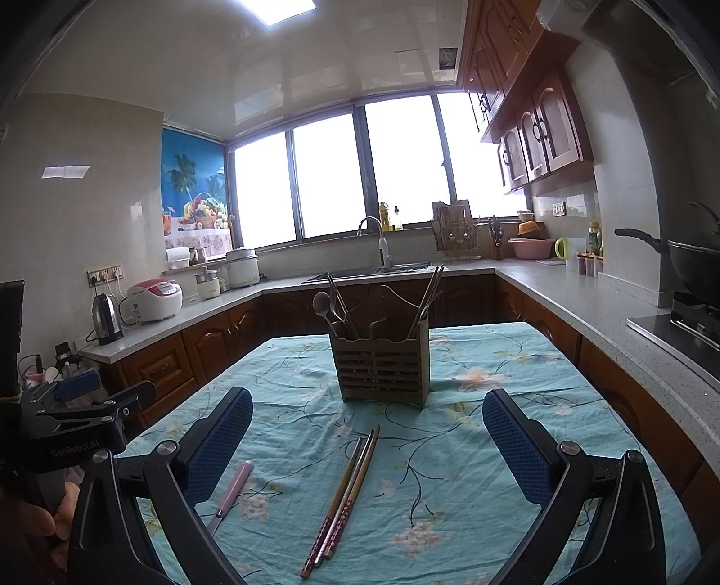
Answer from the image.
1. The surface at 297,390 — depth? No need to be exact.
About 470 millimeters.
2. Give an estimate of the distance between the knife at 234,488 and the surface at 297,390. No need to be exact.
About 239 millimeters.
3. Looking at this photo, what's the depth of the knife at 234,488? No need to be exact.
About 240 millimeters.
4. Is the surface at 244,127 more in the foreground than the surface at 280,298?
Nope.
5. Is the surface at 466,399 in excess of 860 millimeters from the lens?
Nope.
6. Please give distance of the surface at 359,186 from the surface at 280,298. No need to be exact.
About 1042 millimeters.
